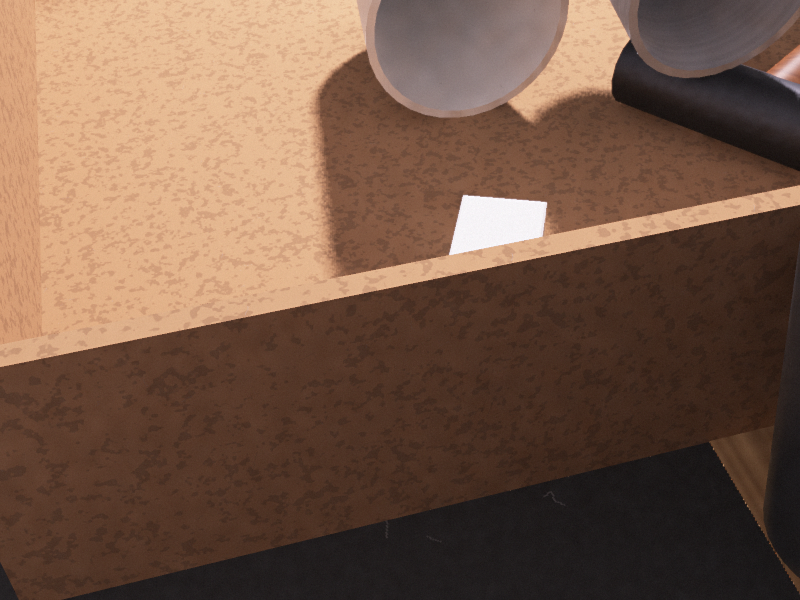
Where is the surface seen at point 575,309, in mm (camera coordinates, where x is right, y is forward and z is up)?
(38, 225, -2)

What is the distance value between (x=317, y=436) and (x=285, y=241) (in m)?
0.118

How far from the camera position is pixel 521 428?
24.7 centimetres

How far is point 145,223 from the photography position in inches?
13.56

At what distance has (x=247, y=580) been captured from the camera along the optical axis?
244 mm

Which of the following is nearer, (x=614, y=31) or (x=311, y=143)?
(x=311, y=143)

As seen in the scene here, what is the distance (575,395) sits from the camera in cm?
24.4

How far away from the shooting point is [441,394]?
23.1 cm

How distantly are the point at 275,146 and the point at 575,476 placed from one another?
0.574 ft

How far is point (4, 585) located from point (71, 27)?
0.281 metres

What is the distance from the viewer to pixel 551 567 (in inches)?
9.63

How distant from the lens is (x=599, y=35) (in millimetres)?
431

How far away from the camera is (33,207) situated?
339 mm

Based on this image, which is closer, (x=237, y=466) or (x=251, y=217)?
(x=237, y=466)

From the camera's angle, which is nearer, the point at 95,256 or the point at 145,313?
the point at 145,313

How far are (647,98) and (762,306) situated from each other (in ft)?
0.489

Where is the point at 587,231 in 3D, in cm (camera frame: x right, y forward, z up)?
(3.9, 21.8, 1.4)

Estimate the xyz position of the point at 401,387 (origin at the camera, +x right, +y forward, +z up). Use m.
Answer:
(0.000, 0.226, -0.019)

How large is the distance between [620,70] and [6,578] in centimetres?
26.0

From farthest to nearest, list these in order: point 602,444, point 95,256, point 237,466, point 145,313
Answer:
point 95,256
point 145,313
point 602,444
point 237,466

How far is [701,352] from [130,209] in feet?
0.648

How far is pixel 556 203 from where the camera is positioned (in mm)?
345

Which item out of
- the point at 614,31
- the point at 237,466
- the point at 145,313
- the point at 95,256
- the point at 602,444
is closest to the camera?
the point at 237,466
